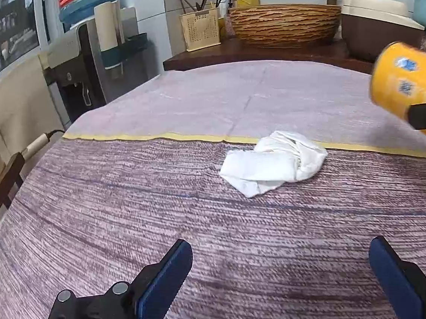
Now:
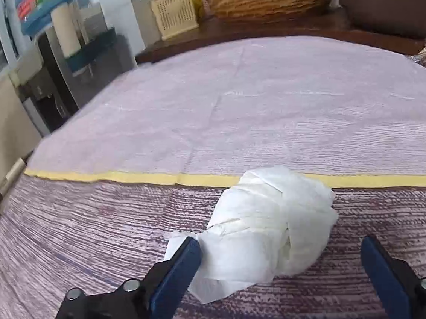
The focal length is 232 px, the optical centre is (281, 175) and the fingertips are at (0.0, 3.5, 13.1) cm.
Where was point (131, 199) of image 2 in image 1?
[187, 148]
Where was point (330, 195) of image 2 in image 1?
[322, 147]
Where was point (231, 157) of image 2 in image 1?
[260, 129]
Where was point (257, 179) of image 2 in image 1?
[280, 135]
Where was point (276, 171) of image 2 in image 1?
[291, 132]
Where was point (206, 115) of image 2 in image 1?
[241, 106]
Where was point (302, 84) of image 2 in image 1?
[308, 94]
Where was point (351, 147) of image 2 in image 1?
[337, 129]
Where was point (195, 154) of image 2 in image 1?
[236, 126]
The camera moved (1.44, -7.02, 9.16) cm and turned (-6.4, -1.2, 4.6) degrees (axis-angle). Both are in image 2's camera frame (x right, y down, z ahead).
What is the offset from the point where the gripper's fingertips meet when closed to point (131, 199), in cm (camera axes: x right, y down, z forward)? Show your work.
Match in image 1: (187, 148)
Lens distortion: too large to triangulate
Estimated depth ≈ 15.9 cm
Right of the camera ≈ -12.2 cm
Down from the camera ≈ 2.0 cm
Offset = (right, down, depth) − fingertips = (-12.2, 2.0, 15.9) − (0.0, 3.5, 13.1) = (-12.2, -1.5, 2.8) cm
Between the fingers? no
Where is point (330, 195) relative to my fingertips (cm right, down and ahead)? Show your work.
Match in image 1: (322, 147)
Lens distortion: small
Corrected for the turn = (322, 147) rotated by (6.4, 1.2, -4.6) degrees = (324, 117)
Disparity in y = 117 − 195 = -78 px
Pixels from centre = 117 − 175 = -58 px
Depth = (focal length × move down − pixels from centre × move ahead) ÷ disparity = (232 × (-7.02) − (-58) × 9.16) ÷ (-78) = (-1628.64 − (-531.28)) ÷ (-78) = -1097.36 ÷ (-78) = 14.1 cm
Right of the camera = (x − centre x) × depth ÷ focal length = (330 − 281) × 14.1 ÷ 232 = 3.0 cm
Down from the camera = (y − centre y) × depth ÷ focal length = (195 − 175) × 14.1 ÷ 232 = 1.2 cm
Offset = (right, down, depth) − fingertips = (3.0, 1.2, 14.1) − (0.0, 3.5, 13.1) = (3.0, -2.3, 1.0) cm
Between the fingers? no
